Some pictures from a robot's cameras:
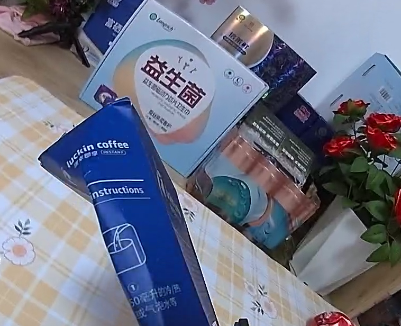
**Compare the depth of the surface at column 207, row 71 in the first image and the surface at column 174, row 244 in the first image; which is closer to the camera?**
the surface at column 174, row 244 in the first image

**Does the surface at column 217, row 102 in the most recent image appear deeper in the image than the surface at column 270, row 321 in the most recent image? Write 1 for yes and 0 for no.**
1

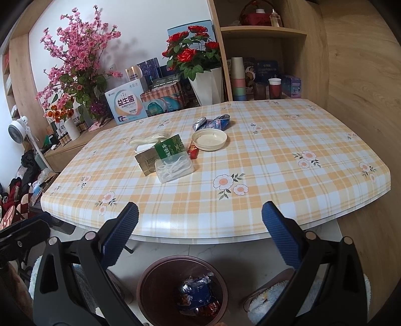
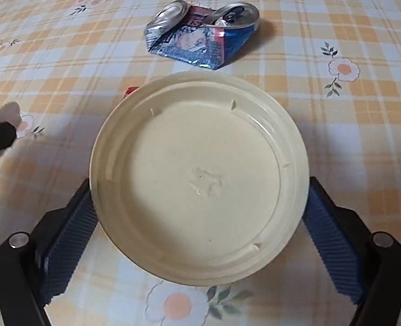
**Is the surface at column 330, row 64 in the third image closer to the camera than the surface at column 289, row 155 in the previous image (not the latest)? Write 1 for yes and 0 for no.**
1

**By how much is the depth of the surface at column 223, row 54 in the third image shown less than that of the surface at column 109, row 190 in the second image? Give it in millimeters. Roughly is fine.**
96 mm

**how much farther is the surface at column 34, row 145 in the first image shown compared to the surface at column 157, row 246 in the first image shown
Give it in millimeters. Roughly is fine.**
285 mm

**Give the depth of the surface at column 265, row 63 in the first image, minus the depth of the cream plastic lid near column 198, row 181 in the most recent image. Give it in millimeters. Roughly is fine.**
530 mm

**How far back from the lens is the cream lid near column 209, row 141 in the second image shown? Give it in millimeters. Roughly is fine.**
413 mm

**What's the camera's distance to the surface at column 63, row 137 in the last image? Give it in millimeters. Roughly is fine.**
238 mm

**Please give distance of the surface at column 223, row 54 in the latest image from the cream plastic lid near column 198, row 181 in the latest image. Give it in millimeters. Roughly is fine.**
153 mm

